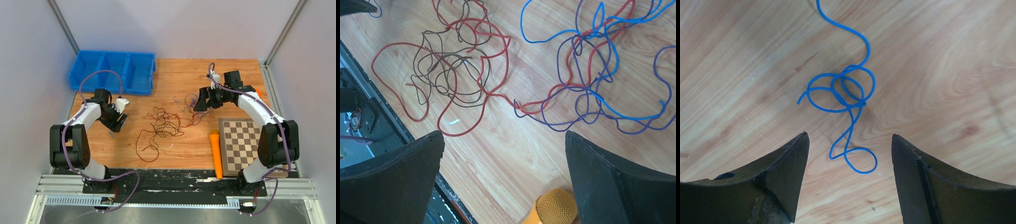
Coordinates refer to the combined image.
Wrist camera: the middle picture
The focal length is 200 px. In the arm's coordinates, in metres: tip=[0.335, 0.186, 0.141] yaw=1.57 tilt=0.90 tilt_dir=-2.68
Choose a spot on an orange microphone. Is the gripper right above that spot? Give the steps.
Orange microphone: at (555, 207)
Spot straight below the gripper: (554, 116)
Gap right in the image ~ 0.014 m
Gap up in the image ~ -0.100 m
Image right, in the arm's axes = (cos(yaw), sin(yaw)) = (cos(1.57), sin(1.57)) = (0.001, 1.000)
Image up, in the arm's axes = (-sin(yaw), cos(yaw)) = (-1.000, 0.001)
Move = gap right * image right + gap up * image up = 0.014 * (0.001, 1.000) + (-0.100) * (-1.000, 0.001) = (0.100, 0.014) m
New position = tip + move = (0.335, 0.186) + (0.100, 0.014) = (0.435, 0.200) m
Length of the move = sqrt(0.100**2 + 0.014**2) = 0.101 m
Lined up (within 0.02 m)? 0.101 >= 0.02, so no
